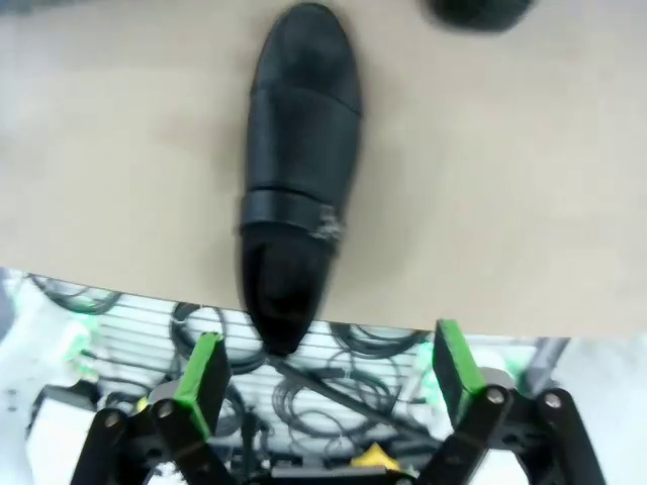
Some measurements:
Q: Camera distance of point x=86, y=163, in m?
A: Approx. 0.297m.
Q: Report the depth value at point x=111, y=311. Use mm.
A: Approx. 573mm.
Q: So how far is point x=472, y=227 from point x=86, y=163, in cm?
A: Approx. 38.1cm.
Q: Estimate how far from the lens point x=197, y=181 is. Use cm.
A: Approx. 31.1cm.
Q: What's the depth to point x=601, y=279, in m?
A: Approx. 0.365m.
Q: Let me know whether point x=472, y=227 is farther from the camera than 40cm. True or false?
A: False.
